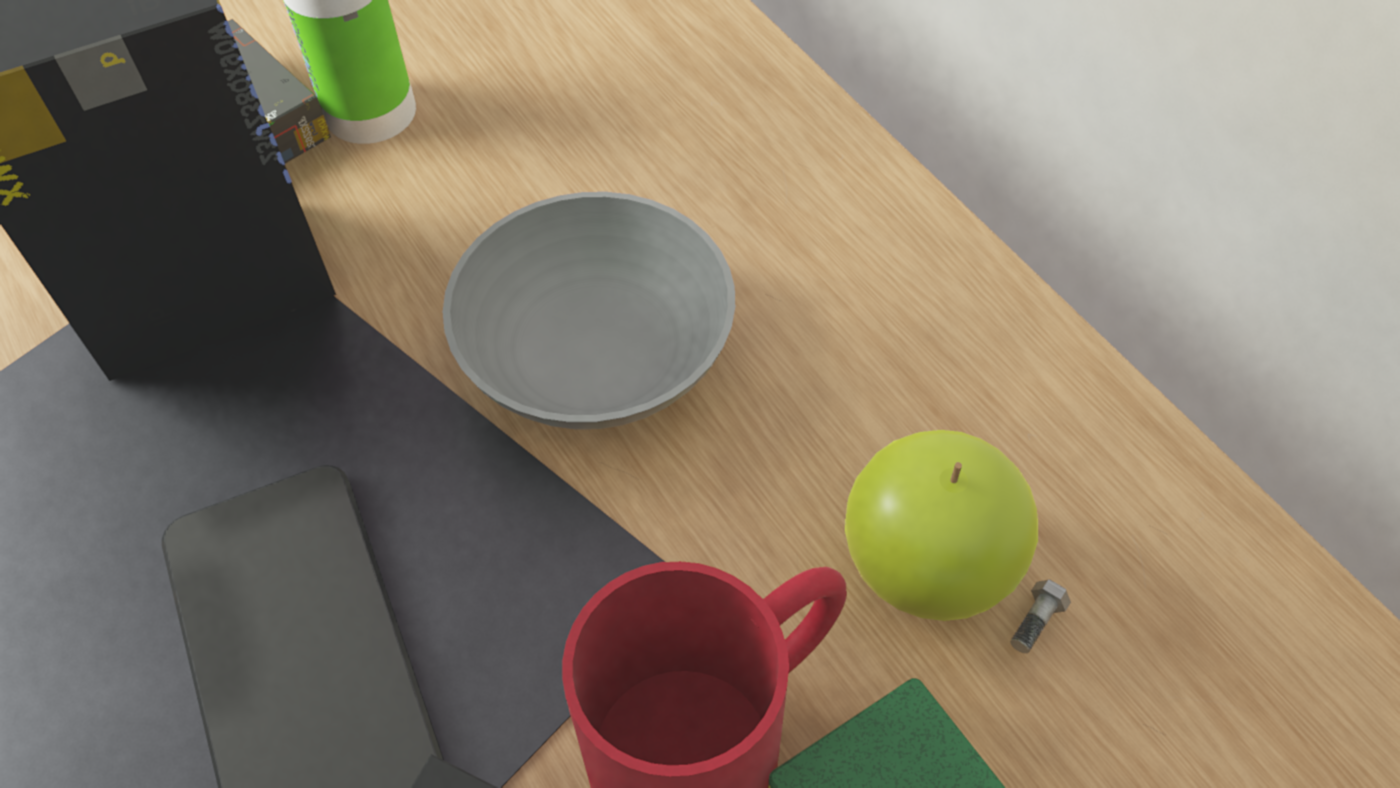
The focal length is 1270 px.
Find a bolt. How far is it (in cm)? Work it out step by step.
Location: (1040, 613)
Endpoints: (1017, 650), (1058, 584)
Size in the image = sqrt((1058 - 1017)^2 + (650 - 584)^2) = 78 px
Actual size ≈ 3.0 cm
Depth = focal length * actual size / size in the image = 1270 * 3.0 / 78 = 48.8 cm
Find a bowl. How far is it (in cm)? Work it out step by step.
Location: (589, 309)
Endpoints: (443, 311), (734, 311)
Size in the image = 734 - 443 = 291 px
Actual size ≈ 11.9 cm
Depth = focal length * actual size / size in the image = 1270 * 11.9 / 291 = 51.9 cm
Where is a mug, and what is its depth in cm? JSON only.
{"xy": [689, 674], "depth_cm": 46.0}
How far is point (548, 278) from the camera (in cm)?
55.8
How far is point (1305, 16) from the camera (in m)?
0.524
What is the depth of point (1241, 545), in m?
0.491
